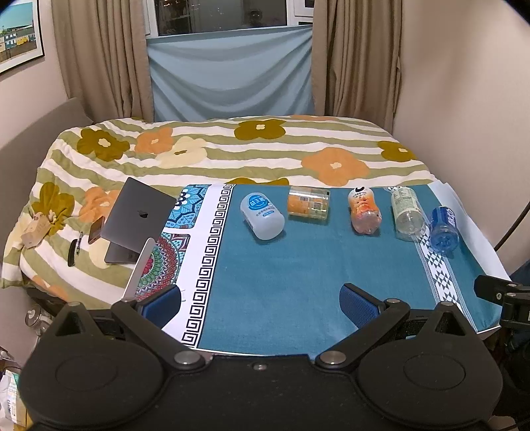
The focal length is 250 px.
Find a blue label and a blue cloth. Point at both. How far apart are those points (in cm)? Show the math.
Blue label: pixel (258, 202), depth ~ 45.5 cm
Blue cloth: pixel (273, 301), depth ~ 37.9 cm
Difference in the image plane ~ 16.5 cm
Depth difference = 45.5 - 37.9 = 7.6 cm
Total distance = sqrt(difference in the image plane**2 + depth difference**2) = sqrt(16.5**2 + 7.6**2) = 18.2 cm
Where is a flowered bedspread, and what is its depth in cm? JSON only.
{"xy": [85, 168], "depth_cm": 95.8}
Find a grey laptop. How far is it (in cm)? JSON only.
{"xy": [140, 211], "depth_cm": 74.9}
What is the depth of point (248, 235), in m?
0.481
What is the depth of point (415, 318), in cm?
8.2
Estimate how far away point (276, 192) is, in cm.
57.4
